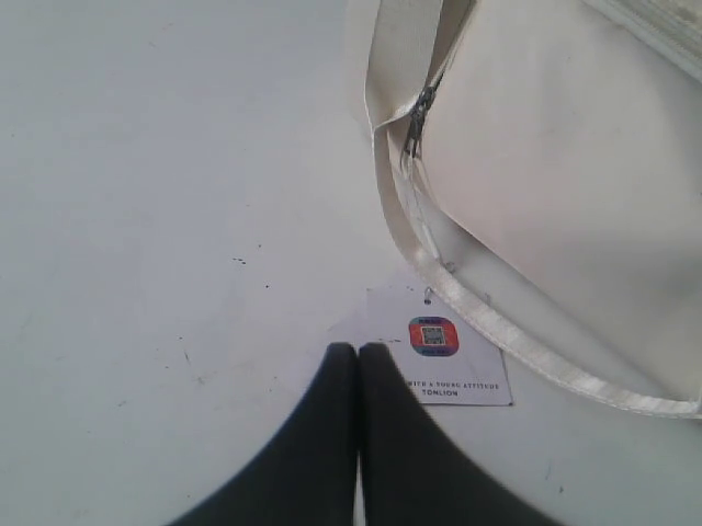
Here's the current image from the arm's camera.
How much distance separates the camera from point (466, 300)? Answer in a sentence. I'd estimate 30.2 cm.
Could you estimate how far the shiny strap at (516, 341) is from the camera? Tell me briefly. 28.0 cm or so.
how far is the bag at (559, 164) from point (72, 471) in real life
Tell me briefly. Straight line: 25.2 cm.
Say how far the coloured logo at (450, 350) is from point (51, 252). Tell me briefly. Roughly 24.6 cm.
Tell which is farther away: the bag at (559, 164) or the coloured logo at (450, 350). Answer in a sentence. The coloured logo sits farther back.
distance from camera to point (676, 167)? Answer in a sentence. That's 20.1 cm.
